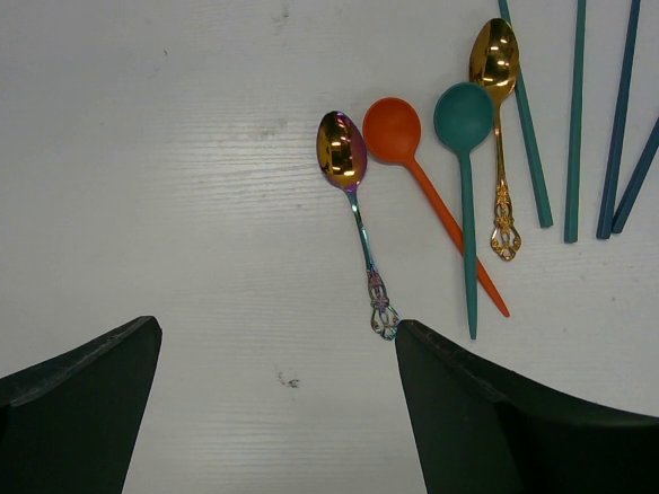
Operator: Suppose each object is pasted where the other one was. Is the iridescent gold spoon at pixel (x=339, y=146) now to the left or right of the teal spoon at pixel (x=464, y=107)?
Robot: right
Operator: Which arrow key, left or right, moves a cursor on this image from the teal spoon at pixel (x=464, y=107) toward the iridescent gold spoon at pixel (x=339, y=146)?
Robot: left
